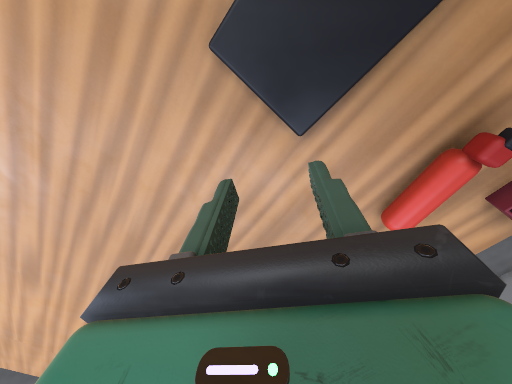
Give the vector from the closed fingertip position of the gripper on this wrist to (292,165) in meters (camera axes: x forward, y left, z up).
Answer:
(0.065, -0.027, 0.021)

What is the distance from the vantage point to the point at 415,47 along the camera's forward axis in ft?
0.52

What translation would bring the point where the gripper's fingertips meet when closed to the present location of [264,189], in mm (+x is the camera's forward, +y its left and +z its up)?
(83, 2, -5)

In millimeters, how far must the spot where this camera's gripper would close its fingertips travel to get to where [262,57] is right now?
100

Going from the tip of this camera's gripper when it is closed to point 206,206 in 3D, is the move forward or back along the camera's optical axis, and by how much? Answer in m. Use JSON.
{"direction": "back", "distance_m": 0.027}

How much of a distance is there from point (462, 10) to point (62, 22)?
305 millimetres

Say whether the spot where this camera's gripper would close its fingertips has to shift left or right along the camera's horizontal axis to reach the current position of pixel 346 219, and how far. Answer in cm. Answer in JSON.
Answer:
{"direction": "right", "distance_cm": 2.6}

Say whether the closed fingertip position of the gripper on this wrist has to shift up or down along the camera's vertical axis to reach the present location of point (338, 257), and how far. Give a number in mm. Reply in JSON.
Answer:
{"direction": "down", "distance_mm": 26}

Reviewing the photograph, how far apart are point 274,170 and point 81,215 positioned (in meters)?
0.27

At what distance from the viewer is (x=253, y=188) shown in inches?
9.27

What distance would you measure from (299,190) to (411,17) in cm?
16.2

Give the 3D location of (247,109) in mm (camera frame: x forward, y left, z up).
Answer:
(190, 8, 77)

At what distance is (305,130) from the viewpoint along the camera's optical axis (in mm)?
189

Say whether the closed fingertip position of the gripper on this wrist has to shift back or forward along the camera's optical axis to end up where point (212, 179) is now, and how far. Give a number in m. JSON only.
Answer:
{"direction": "forward", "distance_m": 0.081}

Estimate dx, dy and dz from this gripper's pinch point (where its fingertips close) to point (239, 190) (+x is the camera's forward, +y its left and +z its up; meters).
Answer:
(0.086, 0.031, -0.006)

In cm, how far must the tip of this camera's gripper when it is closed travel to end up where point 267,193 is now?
8.6

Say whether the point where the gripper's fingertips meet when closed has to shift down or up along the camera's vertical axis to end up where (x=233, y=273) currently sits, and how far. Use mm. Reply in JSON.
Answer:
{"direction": "down", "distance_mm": 32}

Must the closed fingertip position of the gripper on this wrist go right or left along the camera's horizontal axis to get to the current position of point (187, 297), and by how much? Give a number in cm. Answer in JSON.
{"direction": "left", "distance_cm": 3.1}

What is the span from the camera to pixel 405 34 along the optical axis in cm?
14.8

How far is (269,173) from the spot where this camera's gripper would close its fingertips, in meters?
0.07
